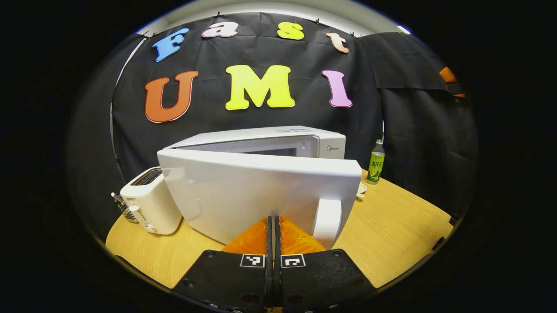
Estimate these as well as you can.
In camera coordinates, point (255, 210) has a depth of 15.5 cm.
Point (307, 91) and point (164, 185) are 78.3 cm apart.
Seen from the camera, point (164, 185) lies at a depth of 26.7 cm.
